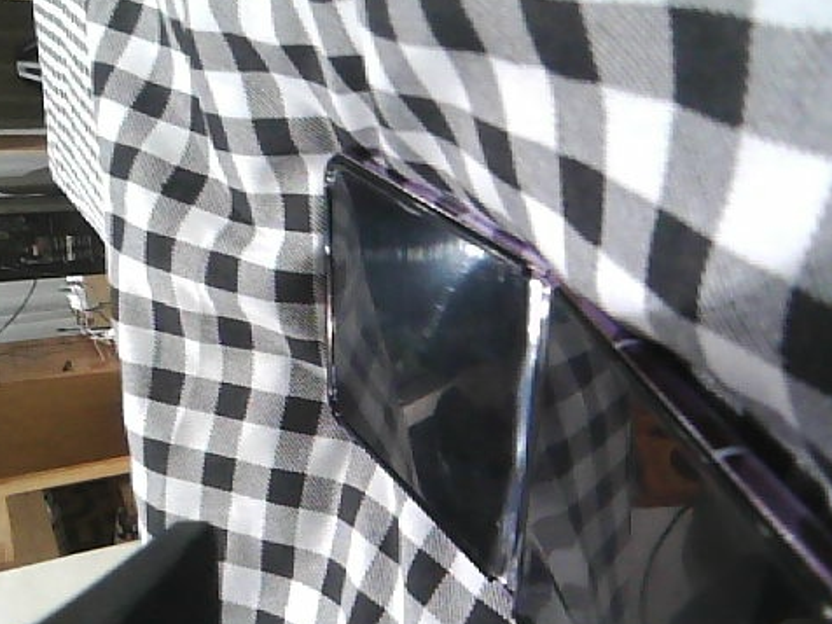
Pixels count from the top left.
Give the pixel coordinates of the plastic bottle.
Can't see any plastic bottle.
